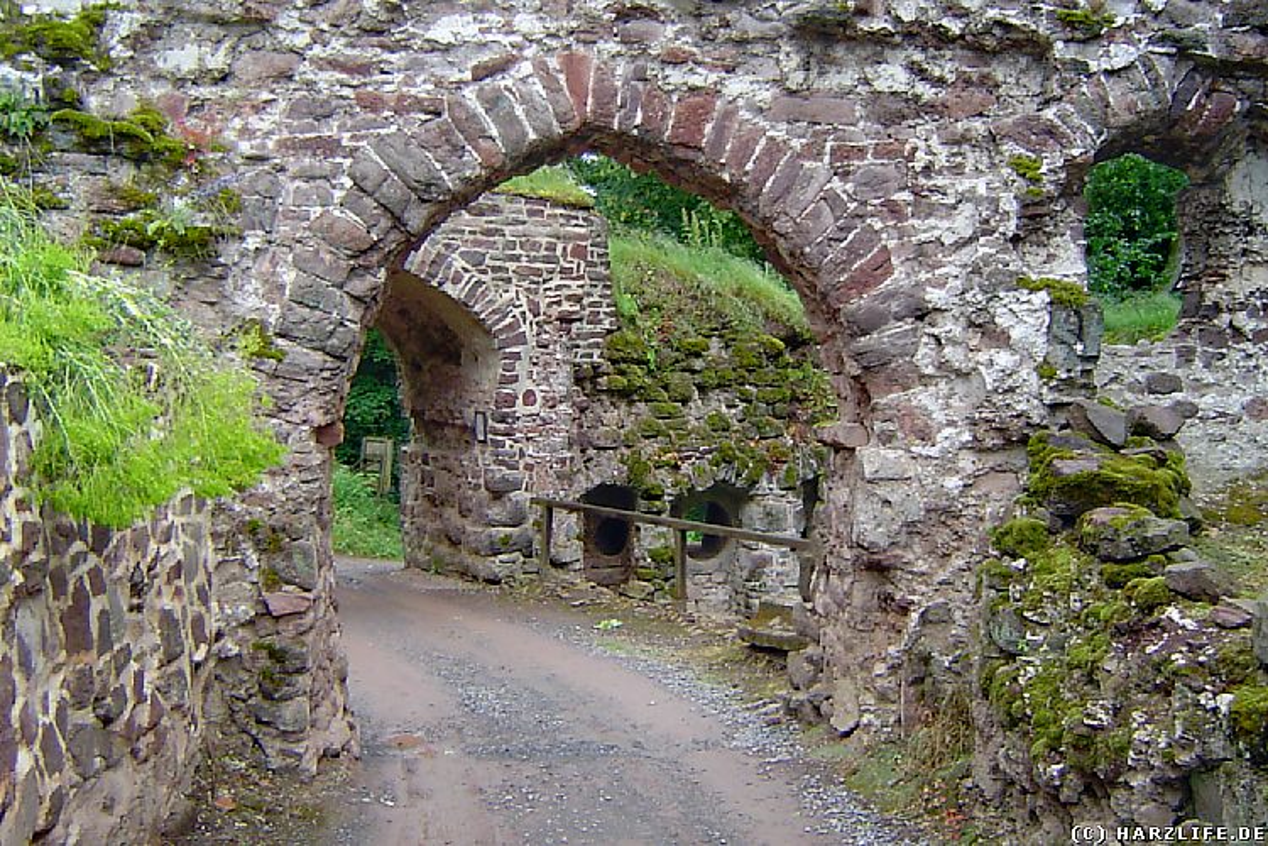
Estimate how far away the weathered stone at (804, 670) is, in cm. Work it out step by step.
Edge pixels: (805, 647), (805, 690)
Real size ≈ 23.6 cm
Size in pixels = 690 − 647 = 43 px
Focal length ≈ 1320 px
Depth = focal length × real size ÷ size in pixels = 1320 × 23.6 ÷ 43 = 724.5 cm
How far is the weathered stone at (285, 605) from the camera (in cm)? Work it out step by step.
Edge pixels: (265, 606), (312, 598)
Real size ≈ 21.7 cm
Size in pixels = √((312 − 265)² + (606 − 598)²) = 48 px
Depth = focal length × real size ÷ size in pixels = 1320 × 21.7 ÷ 48 = 596.8 cm
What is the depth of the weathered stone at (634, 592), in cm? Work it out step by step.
Edge pixels: (618, 587), (654, 593)
Real size ≈ 32.2 cm
Size in pixels = √((654 − 618)² + (593 − 587)²) = 36 px
Depth = focal length × real size ÷ size in pixels = 1320 × 32.2 ÷ 36 = 1180.7 cm
